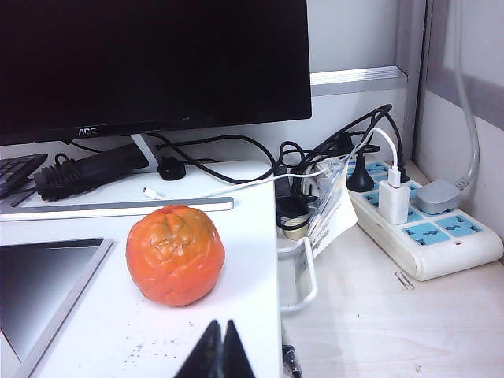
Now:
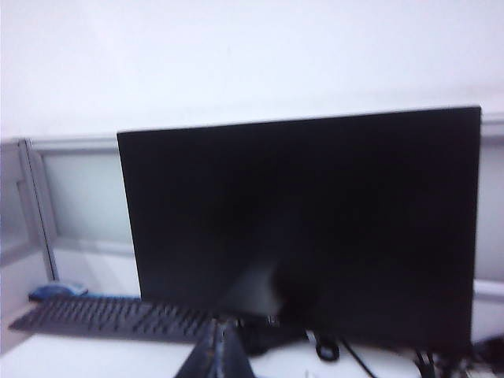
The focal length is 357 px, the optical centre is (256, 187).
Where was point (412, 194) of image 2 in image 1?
out of view
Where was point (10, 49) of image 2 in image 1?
out of view
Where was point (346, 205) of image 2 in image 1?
out of view
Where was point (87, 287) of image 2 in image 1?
out of view
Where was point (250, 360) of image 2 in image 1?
[75, 195]
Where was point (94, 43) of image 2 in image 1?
out of view
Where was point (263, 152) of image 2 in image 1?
out of view
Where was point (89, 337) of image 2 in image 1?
out of view
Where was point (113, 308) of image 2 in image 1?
out of view
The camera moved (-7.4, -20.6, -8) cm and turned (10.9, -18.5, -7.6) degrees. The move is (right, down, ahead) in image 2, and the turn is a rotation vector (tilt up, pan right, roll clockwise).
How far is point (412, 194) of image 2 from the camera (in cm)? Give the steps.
In image 1: out of view, so can't triangulate
Estimated depth ≈ 45.1 cm
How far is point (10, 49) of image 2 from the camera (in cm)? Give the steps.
In image 1: out of view, so can't triangulate
Estimated depth ≈ 94.7 cm
